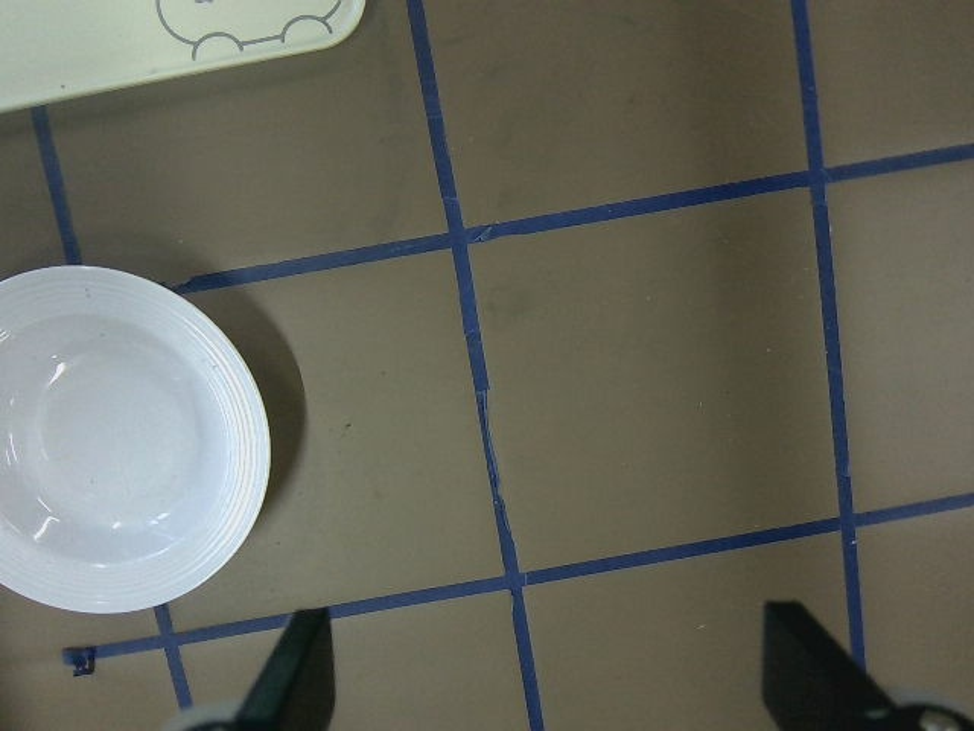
Measured against the claw, the plate at (x=137, y=442) lies left.
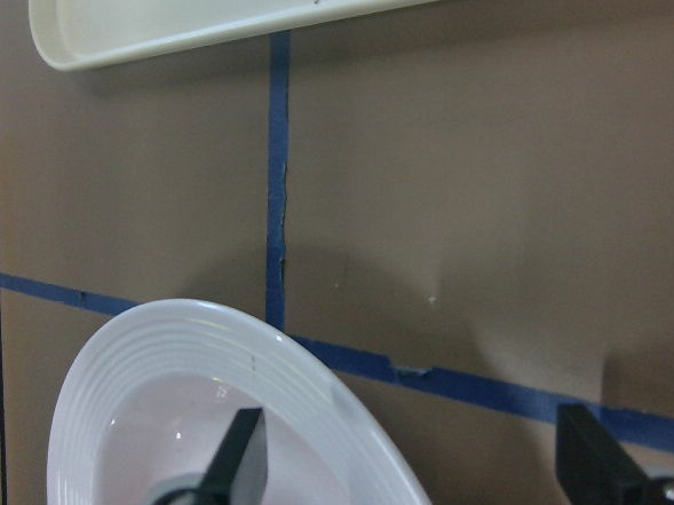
Measured against the claw, the tray at (x=103, y=9) lies left.
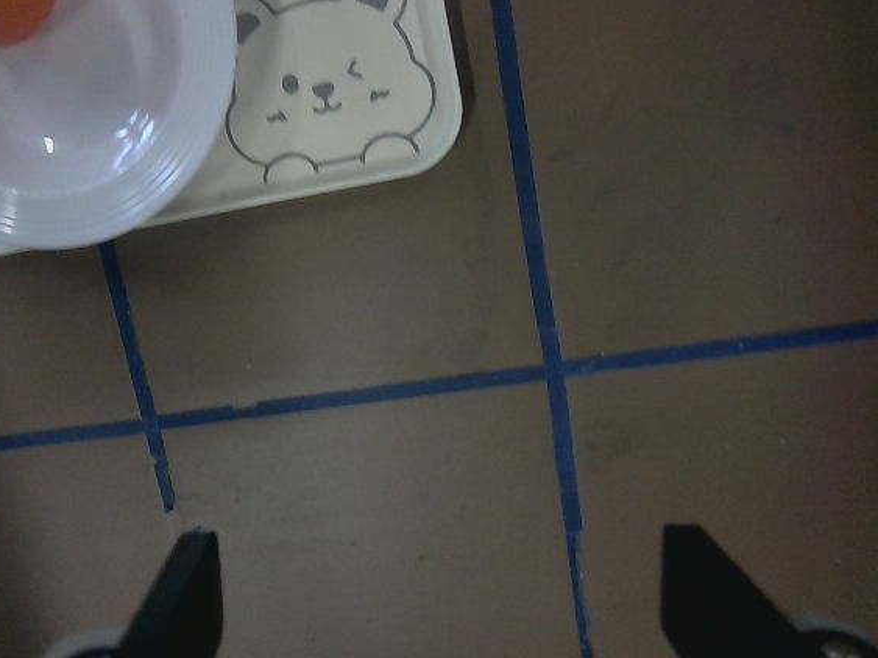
Measured against the claw, the tray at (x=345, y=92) lies left.
